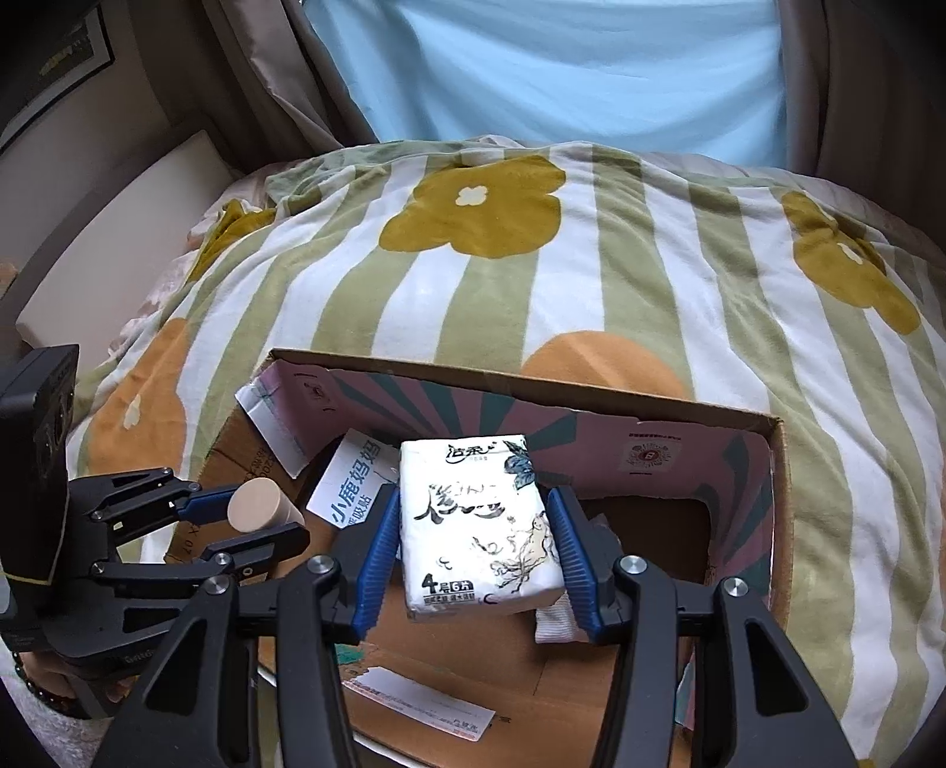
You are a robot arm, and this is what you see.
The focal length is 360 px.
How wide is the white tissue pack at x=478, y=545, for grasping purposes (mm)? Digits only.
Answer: 44
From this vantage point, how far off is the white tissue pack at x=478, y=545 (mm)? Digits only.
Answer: 99
